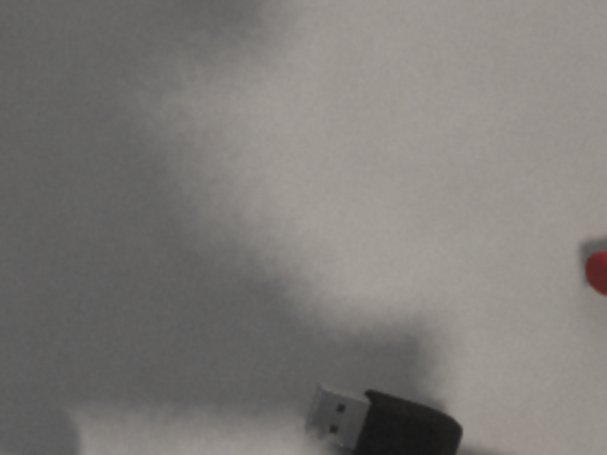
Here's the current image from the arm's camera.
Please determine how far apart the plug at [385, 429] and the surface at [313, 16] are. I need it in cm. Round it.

roughly 9 cm

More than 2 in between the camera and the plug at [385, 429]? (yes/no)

yes

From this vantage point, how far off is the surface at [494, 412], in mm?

roughly 132 mm

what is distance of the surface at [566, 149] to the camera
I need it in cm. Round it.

roughly 13 cm

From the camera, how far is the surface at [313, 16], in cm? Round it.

roughly 12 cm

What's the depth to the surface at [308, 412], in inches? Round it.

roughly 5 in

